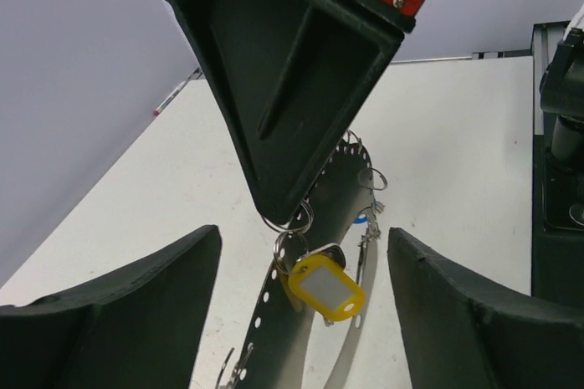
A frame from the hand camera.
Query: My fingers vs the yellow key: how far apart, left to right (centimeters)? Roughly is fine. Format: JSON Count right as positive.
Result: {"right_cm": 1}
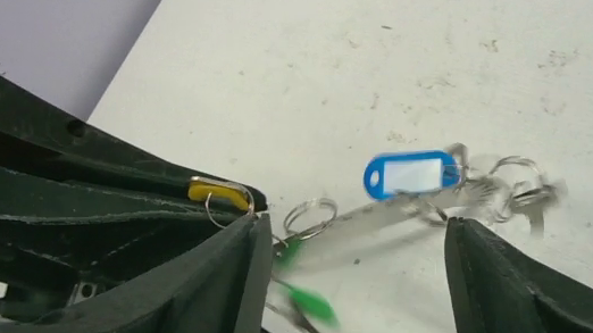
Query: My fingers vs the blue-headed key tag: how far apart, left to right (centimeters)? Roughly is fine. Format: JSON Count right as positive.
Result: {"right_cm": 3}
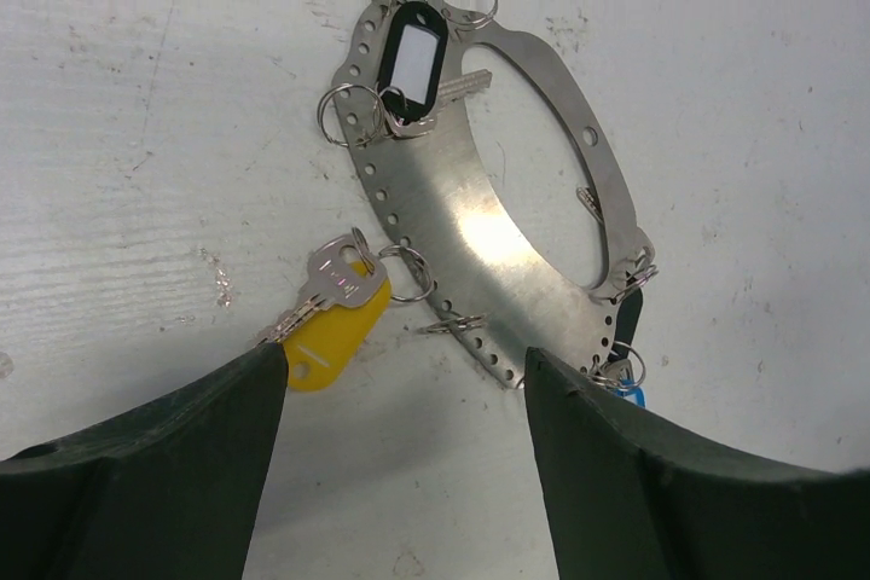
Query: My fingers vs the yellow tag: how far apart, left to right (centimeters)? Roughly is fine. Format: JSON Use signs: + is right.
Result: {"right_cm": -3}
